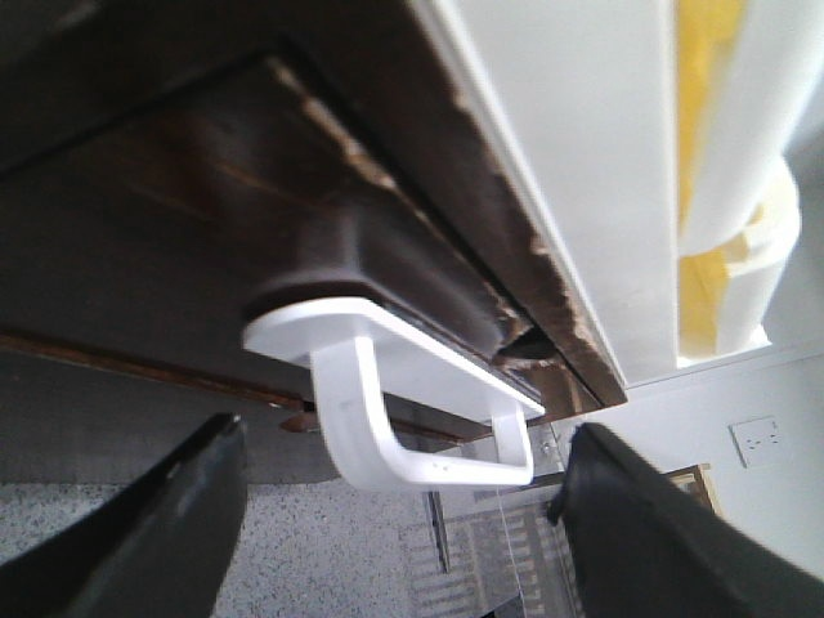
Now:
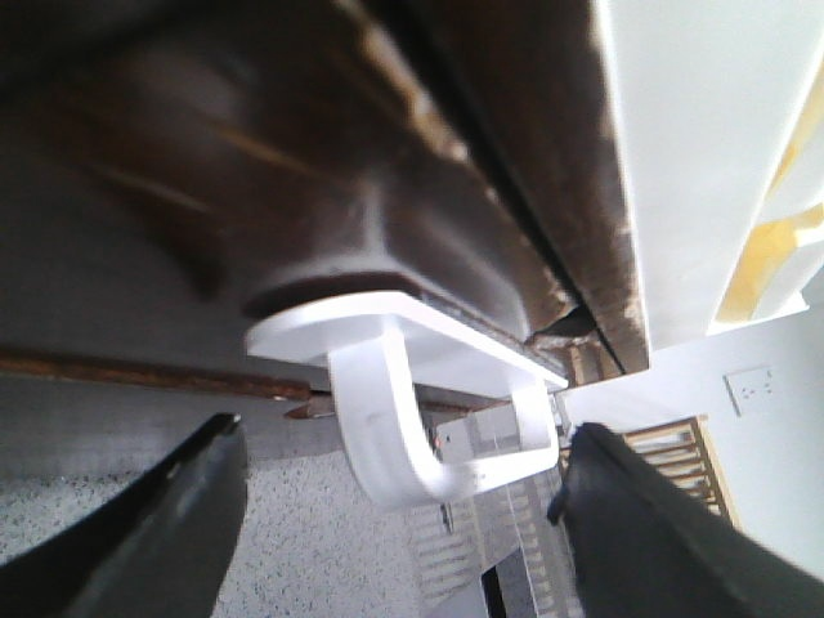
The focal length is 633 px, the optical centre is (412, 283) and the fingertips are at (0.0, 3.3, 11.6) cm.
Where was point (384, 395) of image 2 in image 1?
[355, 387]
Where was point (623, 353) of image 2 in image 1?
[591, 379]
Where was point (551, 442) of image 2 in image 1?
[528, 462]
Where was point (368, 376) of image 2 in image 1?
[342, 371]
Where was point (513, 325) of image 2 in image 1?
[476, 342]
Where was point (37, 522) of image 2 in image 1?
[55, 525]
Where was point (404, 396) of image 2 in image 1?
[371, 389]
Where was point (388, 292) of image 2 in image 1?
[355, 298]
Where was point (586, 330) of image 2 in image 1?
[549, 353]
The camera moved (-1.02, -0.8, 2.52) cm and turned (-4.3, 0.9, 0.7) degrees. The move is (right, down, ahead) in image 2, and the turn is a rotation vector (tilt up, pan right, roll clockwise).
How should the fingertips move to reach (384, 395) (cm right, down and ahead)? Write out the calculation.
Match in image 1: (355, 387)
Lens distortion: small
Without the rotation = (355, 387) rotated by (4.3, -0.9, -0.7) degrees = (347, 340)
Disparity in y = 340 − 395 = -55 px
Pixels from centre = 340 − 283 = 57 px
Depth = (focal length × move down − pixels from centre × move ahead) ÷ disparity = (633 × (-0.8) − 57 × 2.52) ÷ (-55) = (-506.4 − 143.64) ÷ (-55) = -650.04 ÷ (-55) = 11.8 cm
Right of the camera = (x − centre x) × depth ÷ focal length = (384 − 412) × 11.8 ÷ 633 = -0.5 cm
Down from the camera = (y − centre y) × depth ÷ focal length = (395 − 283) × 11.8 ÷ 633 = 2.1 cm
From the fingertips = (right, down, depth) − fingertips = (-0.5, 2.1, 11.8) − (0.0, 3.3, 11.6) = (-0.5, -1.2, 0.2) cm
Would the fingertips close on that exact spot? maybe
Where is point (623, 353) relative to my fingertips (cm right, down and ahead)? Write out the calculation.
Match in image 1: (591, 379)
Lens distortion: small
Without the rotation = (591, 379) rotated by (4.3, -0.9, -0.7) degrees = (580, 328)
Disparity in x = 580 − 623 = -43 px
Pixels from centre = 580 − 412 = 168 px
Depth = (focal length × move right − pixels from centre × move ahead) ÷ disparity = (633 × (-1.02) − 168 × 2.52) ÷ (-43) = (-645.66 − 423.36) ÷ (-43) = -1069.02 ÷ (-43) = 24.9 cm
Right of the camera = (x − centre x) × depth ÷ focal length = (623 − 412) × 24.9 ÷ 633 = 8.3 cm
Down from the camera = (y − centre y) × depth ÷ focal length = (353 − 283) × 24.9 ÷ 633 = 2.8 cm
From the fingertips = (right, down, depth) − fingertips = (8.3, 2.8, 24.9) − (0.0, 3.3, 11.6) = (8.3, -0.5, 13.3) cm
Would the fingertips close on that exact spot? no
